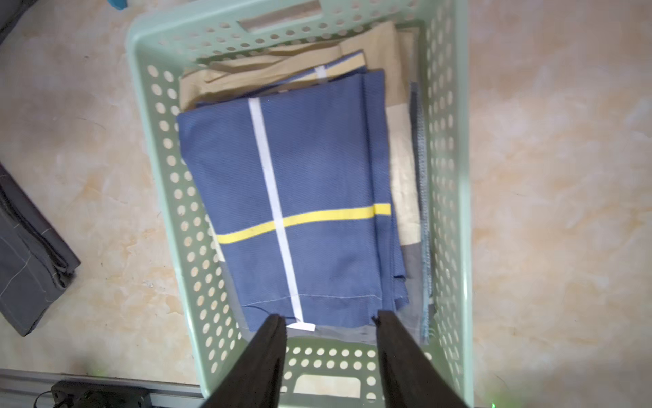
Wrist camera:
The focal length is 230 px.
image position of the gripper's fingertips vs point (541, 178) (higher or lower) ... Lower
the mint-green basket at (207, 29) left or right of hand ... Left
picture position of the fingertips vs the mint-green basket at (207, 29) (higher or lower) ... Lower
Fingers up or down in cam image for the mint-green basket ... Up
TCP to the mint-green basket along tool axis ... 0.157 meters
